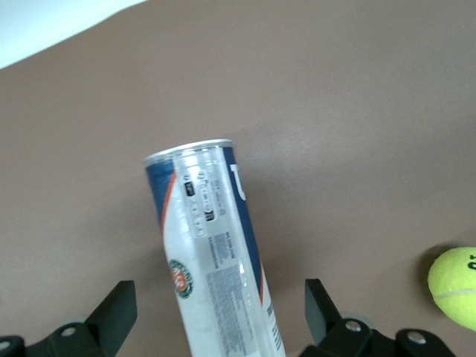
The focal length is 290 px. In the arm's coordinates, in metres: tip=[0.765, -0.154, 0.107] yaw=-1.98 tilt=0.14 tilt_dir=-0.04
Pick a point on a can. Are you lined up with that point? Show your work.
Can: pixel (224, 297)
Spot straight below the gripper: (227, 262)
Gap right in the image ≈ -0.003 m
Gap up in the image ≈ -0.026 m
Image right, in the arm's axes = (cos(yaw), sin(yaw)) = (cos(-1.98), sin(-1.98)) = (-0.398, -0.917)
Image up, in the arm's axes = (-sin(yaw), cos(yaw)) = (0.917, -0.398)
Move = gap right × image right + gap up × image up = -0.003 × (-0.398, -0.917) + (-0.026) × (0.917, -0.398) = (-0.023, 0.013) m
Target = tip + move = (0.765, -0.154) + (-0.023, 0.013) = (0.742, -0.141) m
Distance to move = √((-0.023)² + 0.013²) = 0.026 m
Lined up (within 0.02 m)? 0.026 ≥ 0.02, so no
